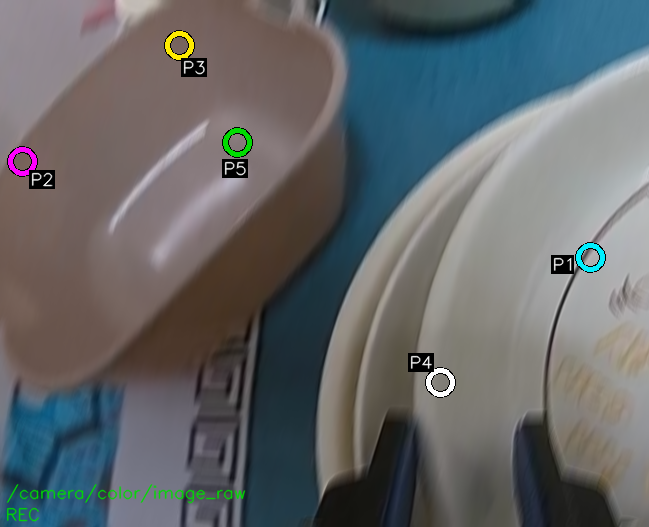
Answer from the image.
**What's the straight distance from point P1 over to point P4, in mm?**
60 millimeters

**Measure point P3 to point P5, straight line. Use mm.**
57 millimeters

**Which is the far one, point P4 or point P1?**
point P1

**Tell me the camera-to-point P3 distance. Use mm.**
257 millimeters

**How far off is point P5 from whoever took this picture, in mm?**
269 millimeters

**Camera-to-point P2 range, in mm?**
246 millimeters

